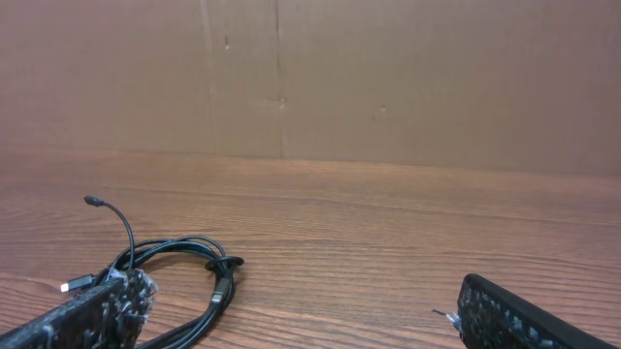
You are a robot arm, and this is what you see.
| camera depth of the spot at (616, 140) | 52.1 centimetres |
| line length the spot at (262, 51) to the spot at (616, 140) | 62.1 centimetres |
| the spot at (541, 81) depth estimate | 50.7 centimetres |
| the spot at (611, 233) depth value | 40.2 centimetres |
